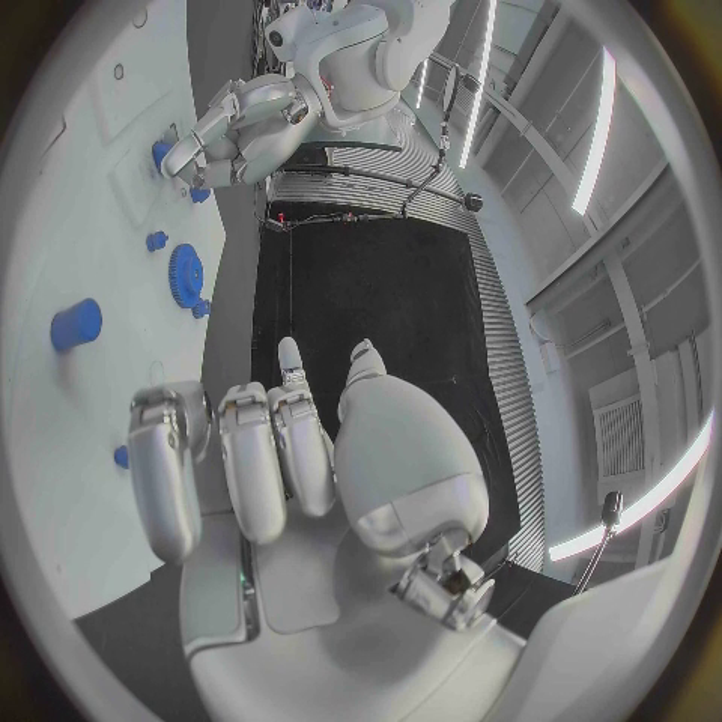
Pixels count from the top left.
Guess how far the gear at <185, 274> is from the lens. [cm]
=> about 17.2 centimetres
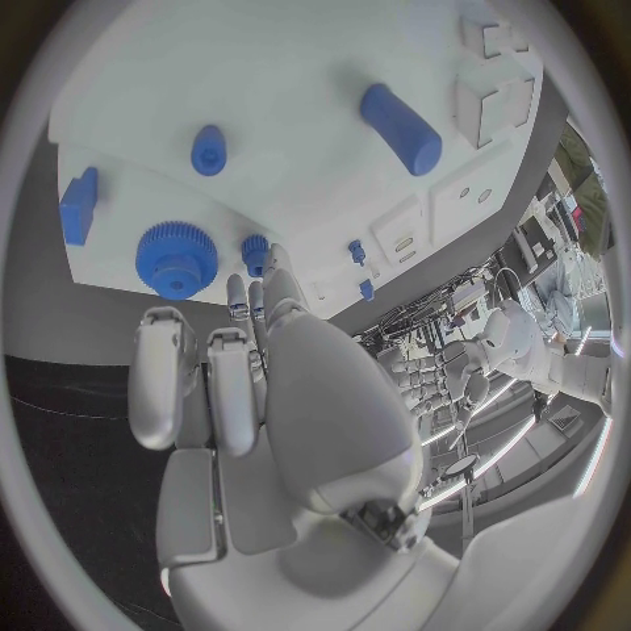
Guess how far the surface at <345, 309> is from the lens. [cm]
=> about 35.7 centimetres
